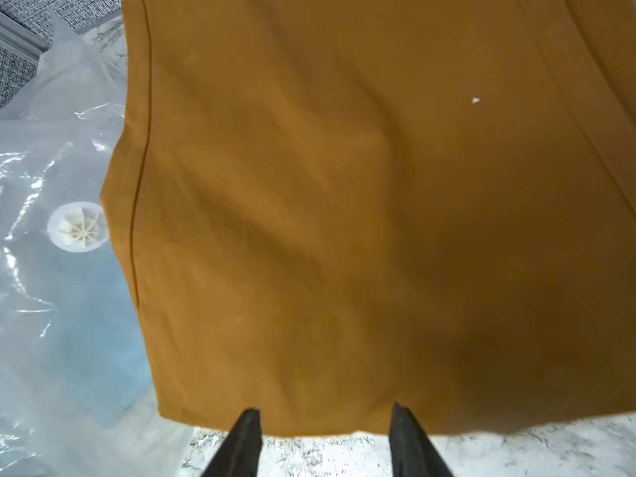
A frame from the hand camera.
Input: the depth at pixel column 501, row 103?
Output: Around 0.142 m.
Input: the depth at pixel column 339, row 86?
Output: Around 0.167 m.
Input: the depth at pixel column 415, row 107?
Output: Around 0.155 m.
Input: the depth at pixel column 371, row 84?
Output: Around 0.162 m.
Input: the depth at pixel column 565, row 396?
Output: Around 0.129 m.
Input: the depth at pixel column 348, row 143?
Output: Around 0.160 m.
